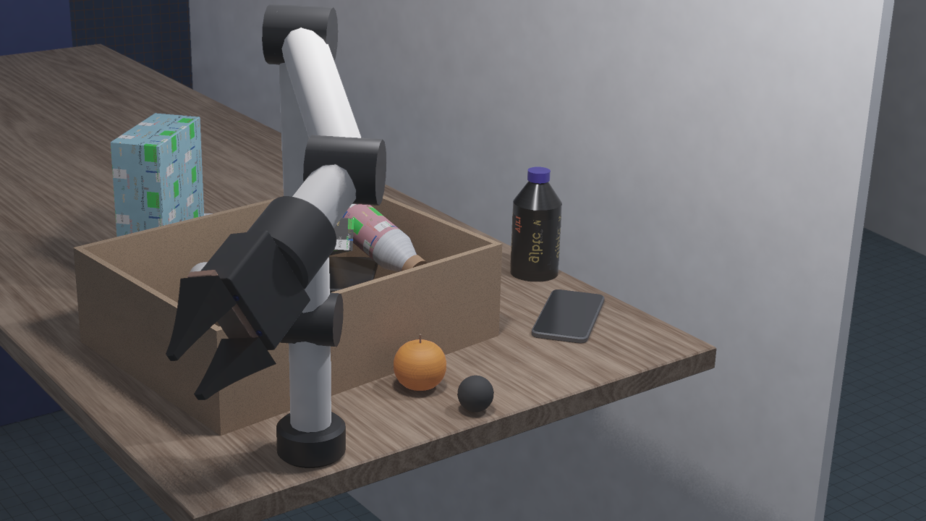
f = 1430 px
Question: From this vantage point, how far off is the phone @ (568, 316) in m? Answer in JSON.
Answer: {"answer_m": 1.79}

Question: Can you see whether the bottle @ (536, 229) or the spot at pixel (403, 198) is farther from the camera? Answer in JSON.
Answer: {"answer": "spot at pixel (403, 198)"}

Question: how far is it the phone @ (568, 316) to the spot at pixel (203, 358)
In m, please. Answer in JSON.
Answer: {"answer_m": 0.50}

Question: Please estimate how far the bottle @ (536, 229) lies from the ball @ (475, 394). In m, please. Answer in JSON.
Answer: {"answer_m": 0.40}

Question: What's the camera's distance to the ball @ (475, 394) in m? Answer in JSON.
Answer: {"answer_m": 1.54}

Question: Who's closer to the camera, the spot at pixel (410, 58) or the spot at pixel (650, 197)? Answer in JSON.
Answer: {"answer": "spot at pixel (650, 197)"}

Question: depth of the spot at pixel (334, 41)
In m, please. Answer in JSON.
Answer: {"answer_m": 1.30}

